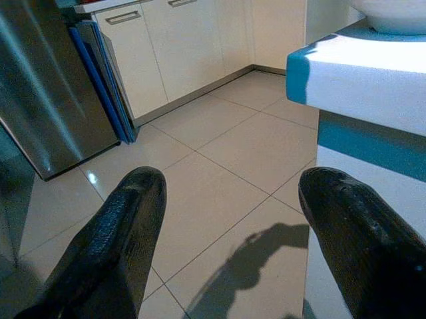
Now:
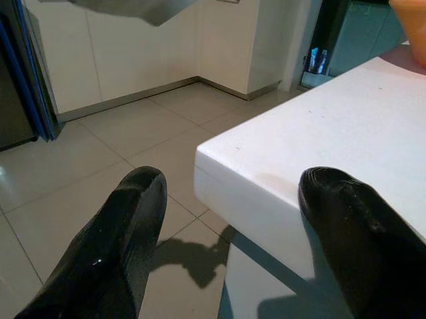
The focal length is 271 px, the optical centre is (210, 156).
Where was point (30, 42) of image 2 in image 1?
[107, 60]
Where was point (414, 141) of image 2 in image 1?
out of view
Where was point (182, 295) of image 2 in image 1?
[266, 263]
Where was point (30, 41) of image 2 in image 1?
[107, 59]
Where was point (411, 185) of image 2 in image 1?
out of view
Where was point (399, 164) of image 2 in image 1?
out of view
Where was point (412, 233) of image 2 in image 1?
on the gripper
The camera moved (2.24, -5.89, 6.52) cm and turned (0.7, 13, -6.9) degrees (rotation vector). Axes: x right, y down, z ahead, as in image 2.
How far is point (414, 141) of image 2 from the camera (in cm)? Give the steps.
In image 1: out of view, so can't triangulate
Depth by eye ≈ 17.1 cm
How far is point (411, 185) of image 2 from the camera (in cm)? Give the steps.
In image 1: out of view, so can't triangulate
Depth by eye ≈ 13.1 cm
